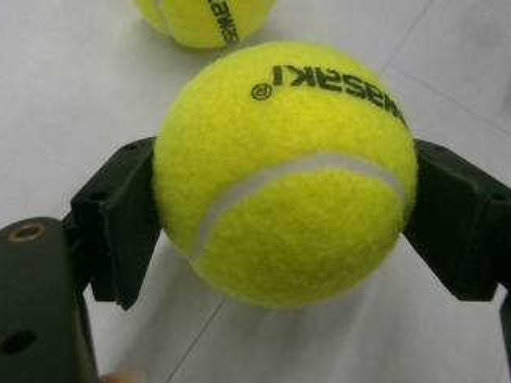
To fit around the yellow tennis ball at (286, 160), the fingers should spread 6 cm.
